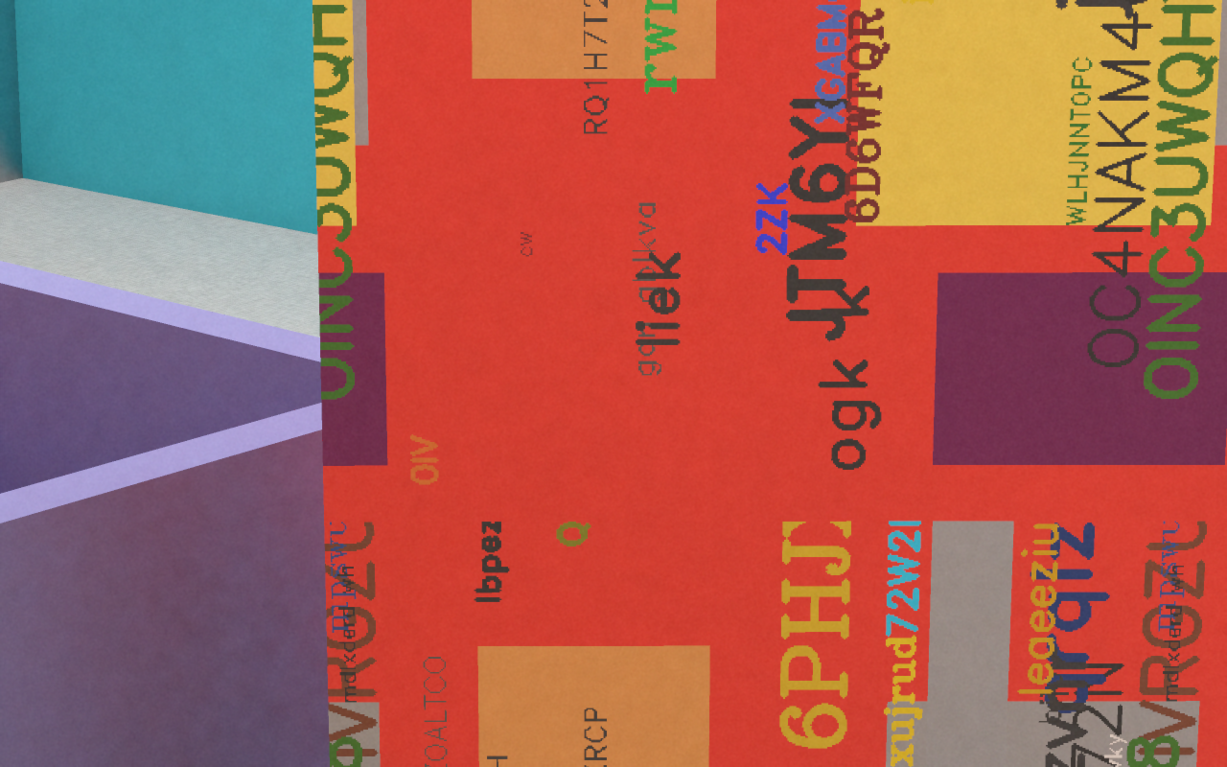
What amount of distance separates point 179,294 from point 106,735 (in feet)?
12.063

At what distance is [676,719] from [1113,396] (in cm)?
8.8

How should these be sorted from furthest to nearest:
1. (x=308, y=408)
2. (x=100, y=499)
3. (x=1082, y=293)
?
(x=308, y=408)
(x=100, y=499)
(x=1082, y=293)

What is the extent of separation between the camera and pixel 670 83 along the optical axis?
0.515 metres

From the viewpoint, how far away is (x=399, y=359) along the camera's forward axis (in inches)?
20.74

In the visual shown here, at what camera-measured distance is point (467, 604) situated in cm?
53.8

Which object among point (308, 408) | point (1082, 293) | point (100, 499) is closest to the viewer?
point (1082, 293)

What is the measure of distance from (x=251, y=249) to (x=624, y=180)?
398.3 cm

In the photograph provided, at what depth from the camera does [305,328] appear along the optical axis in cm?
406.7

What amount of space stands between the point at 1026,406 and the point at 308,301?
369.5cm

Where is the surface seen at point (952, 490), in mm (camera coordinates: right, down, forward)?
(54, 17, 533)

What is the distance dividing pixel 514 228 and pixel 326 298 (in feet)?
0.104

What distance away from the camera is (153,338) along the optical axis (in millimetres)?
690

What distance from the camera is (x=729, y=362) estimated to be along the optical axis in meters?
0.527

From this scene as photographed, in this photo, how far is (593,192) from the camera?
0.520m

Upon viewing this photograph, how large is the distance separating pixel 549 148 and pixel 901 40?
2.23 inches

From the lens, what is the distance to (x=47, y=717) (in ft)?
1.882

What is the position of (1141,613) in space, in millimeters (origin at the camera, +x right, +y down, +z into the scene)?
(85, 37, 539)

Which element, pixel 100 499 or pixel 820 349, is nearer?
pixel 820 349

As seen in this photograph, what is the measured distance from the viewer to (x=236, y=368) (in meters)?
0.675

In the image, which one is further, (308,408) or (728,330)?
(308,408)

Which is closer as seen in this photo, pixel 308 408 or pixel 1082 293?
pixel 1082 293

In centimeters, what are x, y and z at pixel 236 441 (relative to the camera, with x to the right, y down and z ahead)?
(-6.8, 1.0, 60.4)
